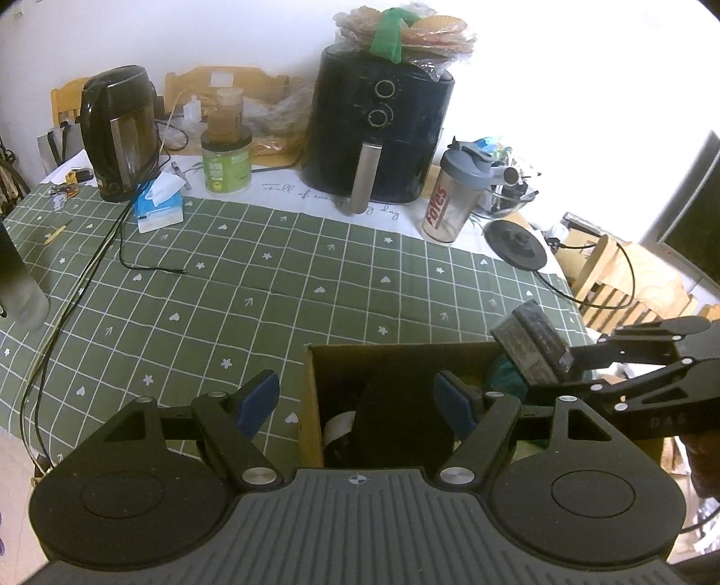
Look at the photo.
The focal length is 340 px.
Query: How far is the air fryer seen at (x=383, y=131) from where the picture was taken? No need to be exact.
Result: 50 centimeters
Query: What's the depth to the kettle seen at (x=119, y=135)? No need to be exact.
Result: 43 centimeters
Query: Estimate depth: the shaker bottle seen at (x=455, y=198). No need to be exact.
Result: 50 centimeters
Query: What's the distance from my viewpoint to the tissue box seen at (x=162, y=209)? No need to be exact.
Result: 47 centimeters
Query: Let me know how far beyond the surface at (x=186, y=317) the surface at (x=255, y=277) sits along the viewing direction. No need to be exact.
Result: 6 centimeters
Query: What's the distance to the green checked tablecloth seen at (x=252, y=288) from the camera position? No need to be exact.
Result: 45 centimeters
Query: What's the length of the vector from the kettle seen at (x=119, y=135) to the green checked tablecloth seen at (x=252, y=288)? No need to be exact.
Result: 39 centimeters
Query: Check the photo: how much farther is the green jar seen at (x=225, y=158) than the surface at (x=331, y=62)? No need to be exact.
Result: 7 centimeters
